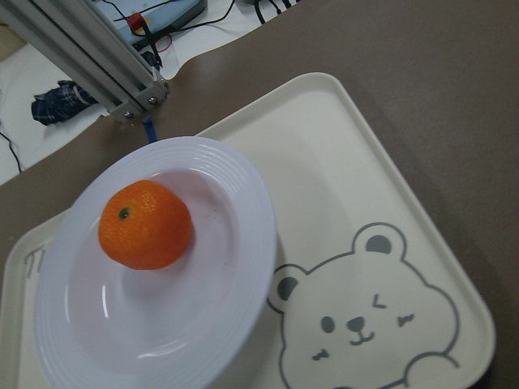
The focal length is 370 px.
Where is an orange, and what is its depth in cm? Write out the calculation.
Pixel: (144, 224)
Endpoints: (106, 205), (185, 248)
Size in the image = sqrt((185 - 106)**2 + (248 - 205)**2) = 90 px
True size ~ 6.7 cm
Depth = focal length * true size / size in the image = 370 * 6.7 / 90 = 27.5 cm
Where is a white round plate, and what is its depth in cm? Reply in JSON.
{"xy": [163, 325], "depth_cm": 28.8}
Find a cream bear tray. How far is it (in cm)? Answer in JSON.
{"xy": [324, 162], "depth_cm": 30.5}
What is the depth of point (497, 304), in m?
0.223
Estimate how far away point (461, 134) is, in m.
0.275
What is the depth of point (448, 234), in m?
0.249
